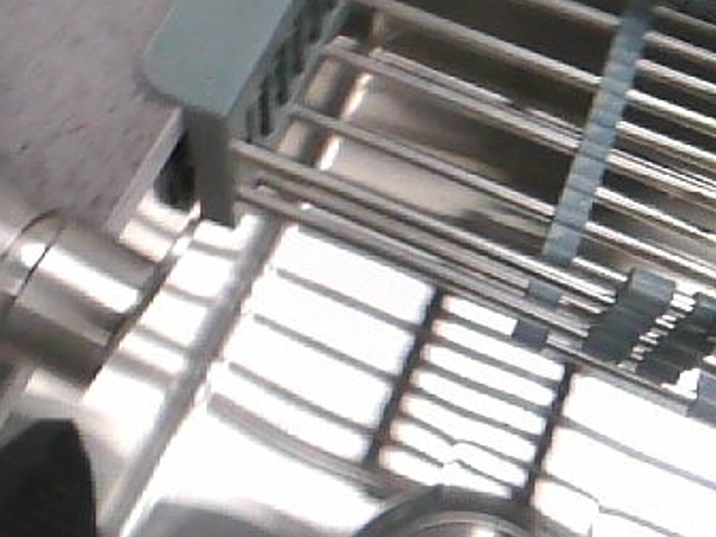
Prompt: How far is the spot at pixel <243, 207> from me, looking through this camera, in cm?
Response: Roughly 37.1 centimetres.

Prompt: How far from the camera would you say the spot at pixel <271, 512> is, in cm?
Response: Roughly 46.3 centimetres.

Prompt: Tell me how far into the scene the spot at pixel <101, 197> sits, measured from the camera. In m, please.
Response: Roughly 0.330 metres.

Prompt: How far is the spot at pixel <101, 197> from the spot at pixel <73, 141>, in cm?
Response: Roughly 2.2 centimetres.

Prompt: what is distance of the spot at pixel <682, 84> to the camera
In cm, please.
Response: Roughly 42.4 centimetres.

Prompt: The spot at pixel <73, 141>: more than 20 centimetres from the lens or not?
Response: Yes.

